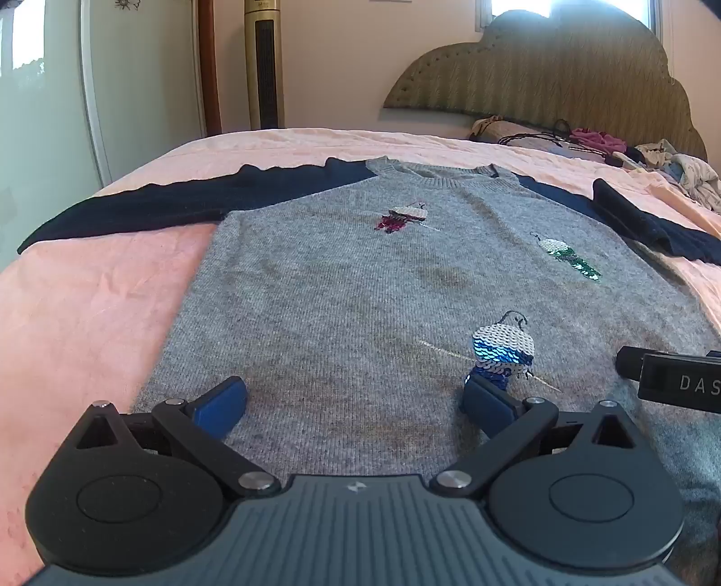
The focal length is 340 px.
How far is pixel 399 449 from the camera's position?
0.369 ft

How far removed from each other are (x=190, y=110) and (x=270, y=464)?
4.581 feet

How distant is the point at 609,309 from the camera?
0.17 m

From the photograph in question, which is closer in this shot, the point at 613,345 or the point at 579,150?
the point at 613,345

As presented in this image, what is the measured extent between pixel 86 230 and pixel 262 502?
1.134 ft

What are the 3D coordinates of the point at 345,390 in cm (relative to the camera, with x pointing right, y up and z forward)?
(-0.3, -3.6, 13.4)

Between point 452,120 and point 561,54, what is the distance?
0.62 meters

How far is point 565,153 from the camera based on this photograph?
0.78m

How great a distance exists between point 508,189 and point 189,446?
14.48 inches

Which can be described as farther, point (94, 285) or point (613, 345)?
point (94, 285)

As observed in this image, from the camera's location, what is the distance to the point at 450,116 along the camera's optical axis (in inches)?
47.03

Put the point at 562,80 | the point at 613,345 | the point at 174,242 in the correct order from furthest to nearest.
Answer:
1. the point at 562,80
2. the point at 174,242
3. the point at 613,345

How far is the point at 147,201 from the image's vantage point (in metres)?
0.30

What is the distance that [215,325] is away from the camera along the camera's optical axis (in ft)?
0.53

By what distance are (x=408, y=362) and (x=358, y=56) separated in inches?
53.04

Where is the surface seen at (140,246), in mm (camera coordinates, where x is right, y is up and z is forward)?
(-173, 45, 234)

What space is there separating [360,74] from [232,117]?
56.7 centimetres

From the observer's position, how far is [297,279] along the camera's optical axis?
19.5cm

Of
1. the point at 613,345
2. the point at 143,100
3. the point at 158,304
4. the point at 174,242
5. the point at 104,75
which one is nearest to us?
the point at 613,345

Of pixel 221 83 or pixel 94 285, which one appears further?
pixel 221 83

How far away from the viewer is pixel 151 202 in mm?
295

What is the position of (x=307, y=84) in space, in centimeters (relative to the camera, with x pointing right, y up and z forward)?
(-17.9, 86.8, 113.9)

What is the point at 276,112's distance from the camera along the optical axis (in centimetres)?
102.2
